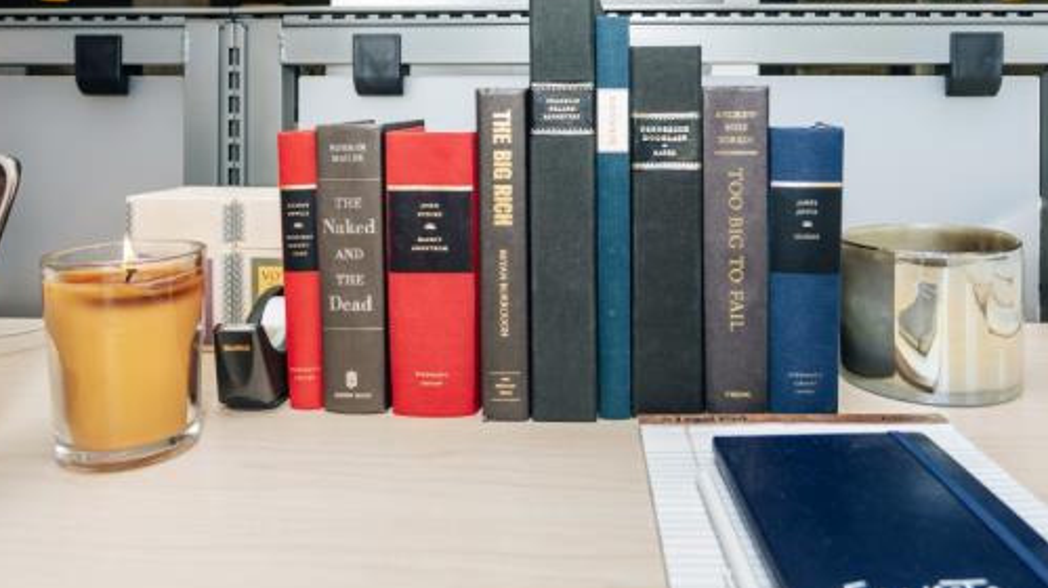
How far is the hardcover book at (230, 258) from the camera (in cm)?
97.2
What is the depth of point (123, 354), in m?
0.675
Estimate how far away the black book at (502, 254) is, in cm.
78.4
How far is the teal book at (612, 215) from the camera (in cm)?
78.4
